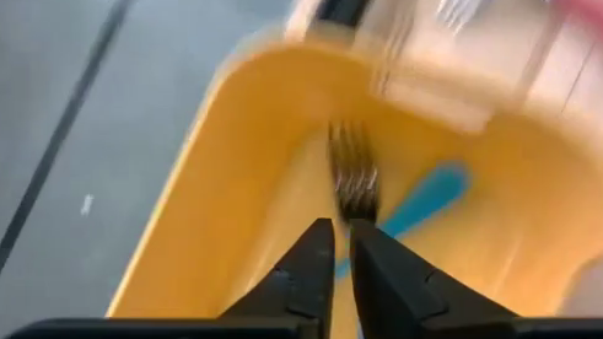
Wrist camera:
> Along the viewing direction, how far away is the teal-handled fork at x=434, y=194?
a. 7.4 inches
b. 2.0 inches
c. 3.9 inches
a
> Along the viewing direction, how far away is point x=77, y=119?
a. 60.7 inches
b. 35.9 inches
c. 102.7 inches
a
> Along the viewing direction, how far away is point x=345, y=224?
a. 4.9 inches
b. 12.8 inches
c. 20.7 inches
d. 7.9 inches
d
> Along the viewing direction, how far away is point x=382, y=186?
a. 25.0 inches
b. 4.3 inches
c. 13.9 inches
d. 7.8 inches
d
> Along the viewing direction, how far away is point x=149, y=30?
a. 115.8 inches
b. 230.1 inches
c. 457.1 inches
d. 58.3 inches
d
> Along the viewing direction, how far away is point x=54, y=84?
a. 127.4 inches
b. 45.3 inches
c. 64.0 inches
d. 90.3 inches
c
